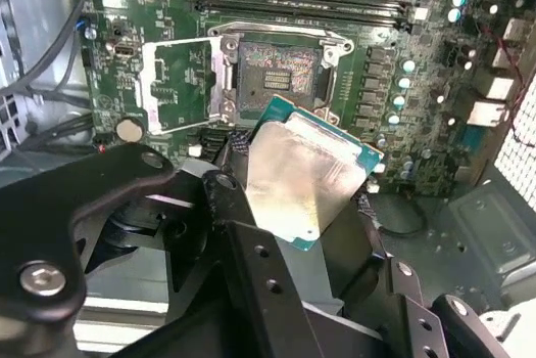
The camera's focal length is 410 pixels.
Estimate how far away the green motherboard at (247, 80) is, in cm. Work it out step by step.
Real size ≈ 28.7 cm
Edges: (89, 80), (474, 80)
Size in the image = 474 - 89 = 385 px
Distance = focal length × real size / size in the image = 410 × 28.7 / 385 = 30.6 cm
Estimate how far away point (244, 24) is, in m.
0.28
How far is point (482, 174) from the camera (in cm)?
30.8
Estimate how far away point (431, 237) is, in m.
0.31
